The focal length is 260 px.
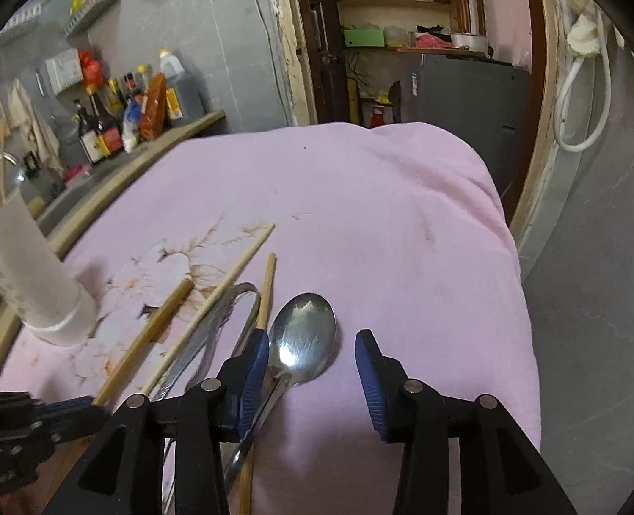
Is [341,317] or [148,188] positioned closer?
[341,317]

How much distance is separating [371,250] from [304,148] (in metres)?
0.179

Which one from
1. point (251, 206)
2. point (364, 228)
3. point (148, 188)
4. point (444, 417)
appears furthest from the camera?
point (148, 188)

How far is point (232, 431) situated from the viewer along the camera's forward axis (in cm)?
6.1

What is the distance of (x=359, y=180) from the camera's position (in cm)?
22.7

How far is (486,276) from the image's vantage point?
14.0 centimetres

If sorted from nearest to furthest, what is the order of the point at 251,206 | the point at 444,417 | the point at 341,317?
the point at 444,417 < the point at 341,317 < the point at 251,206

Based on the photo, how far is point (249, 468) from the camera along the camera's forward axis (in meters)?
0.085

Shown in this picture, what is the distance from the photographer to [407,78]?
3.030 feet

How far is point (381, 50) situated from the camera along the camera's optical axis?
4.368 feet

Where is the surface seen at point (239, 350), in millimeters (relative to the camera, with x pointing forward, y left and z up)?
(132, 42, -51)

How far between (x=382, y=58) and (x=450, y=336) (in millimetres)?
1951

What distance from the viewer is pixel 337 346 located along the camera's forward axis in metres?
0.127

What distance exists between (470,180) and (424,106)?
835mm

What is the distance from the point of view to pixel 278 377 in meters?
0.114

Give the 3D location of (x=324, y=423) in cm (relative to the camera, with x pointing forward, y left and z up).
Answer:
(9.9, -0.4, -7.4)

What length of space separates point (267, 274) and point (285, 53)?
0.631m

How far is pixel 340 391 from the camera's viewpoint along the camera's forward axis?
109 millimetres

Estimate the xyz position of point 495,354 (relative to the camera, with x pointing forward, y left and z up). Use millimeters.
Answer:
(105, -94, -49)

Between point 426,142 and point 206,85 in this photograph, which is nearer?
point 426,142

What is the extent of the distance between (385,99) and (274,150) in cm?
156.8

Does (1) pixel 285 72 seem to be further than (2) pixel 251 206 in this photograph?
Yes
